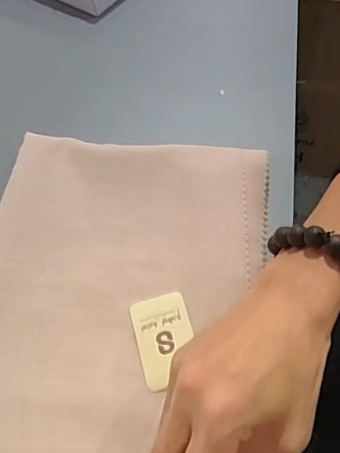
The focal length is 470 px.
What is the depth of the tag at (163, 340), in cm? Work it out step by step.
Edge pixels: (145, 300), (165, 389)
True size ≈ 6.5 cm
Size in the image = √((165 − 145)² + (389 − 300)²) = 91 px
Depth = focal length × true size / size in the image = 470 × 6.5 / 91 = 33.6 cm
